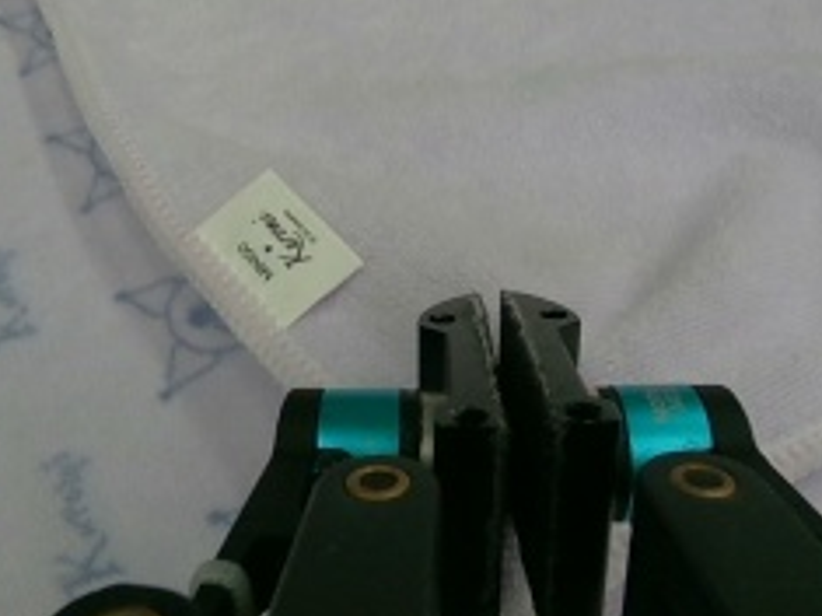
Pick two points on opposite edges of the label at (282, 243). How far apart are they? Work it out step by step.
Real size ≈ 2.2 cm
Opposite edges: (241, 282), (316, 213)
Size in pixels = sqrt((316 - 241)^2 + (282 - 213)^2) = 102 px
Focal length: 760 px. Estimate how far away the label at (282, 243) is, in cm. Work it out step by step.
Distance = focal length * real size / size in pixels = 760 * 2.2 / 102 = 16.4 cm
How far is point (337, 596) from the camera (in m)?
0.056
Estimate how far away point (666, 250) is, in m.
0.157
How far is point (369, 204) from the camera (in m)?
0.166
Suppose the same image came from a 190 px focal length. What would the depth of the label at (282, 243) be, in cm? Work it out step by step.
Distance = focal length * real size / size in pixels = 190 * 2.2 / 102 = 4.1 cm
